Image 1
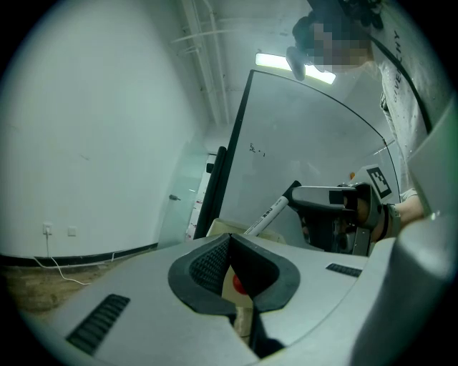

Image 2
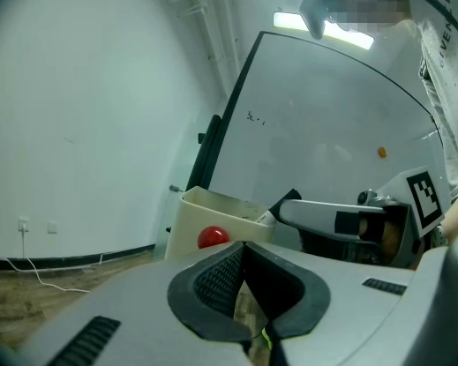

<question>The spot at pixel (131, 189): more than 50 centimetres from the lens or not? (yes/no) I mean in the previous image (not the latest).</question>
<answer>yes</answer>
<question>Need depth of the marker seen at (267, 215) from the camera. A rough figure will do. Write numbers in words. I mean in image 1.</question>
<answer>fifteen centimetres</answer>
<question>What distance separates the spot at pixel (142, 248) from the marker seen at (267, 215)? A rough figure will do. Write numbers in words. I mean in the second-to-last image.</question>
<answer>two hundred twenty-seven centimetres</answer>
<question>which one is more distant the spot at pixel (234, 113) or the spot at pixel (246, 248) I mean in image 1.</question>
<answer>the spot at pixel (234, 113)</answer>
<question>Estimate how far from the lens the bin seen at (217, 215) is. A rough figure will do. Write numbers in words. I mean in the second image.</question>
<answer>fourteen centimetres</answer>
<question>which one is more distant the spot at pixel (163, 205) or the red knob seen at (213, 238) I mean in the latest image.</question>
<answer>the spot at pixel (163, 205)</answer>
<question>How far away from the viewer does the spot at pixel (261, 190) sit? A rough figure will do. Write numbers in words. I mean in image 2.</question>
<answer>twenty-five centimetres</answer>
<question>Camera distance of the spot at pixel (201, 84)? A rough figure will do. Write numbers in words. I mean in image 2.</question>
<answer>two hundred five centimetres</answer>
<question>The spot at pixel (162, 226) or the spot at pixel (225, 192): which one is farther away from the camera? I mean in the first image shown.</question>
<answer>the spot at pixel (162, 226)</answer>
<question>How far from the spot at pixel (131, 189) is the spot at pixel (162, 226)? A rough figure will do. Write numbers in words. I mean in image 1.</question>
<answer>ninety-six centimetres</answer>
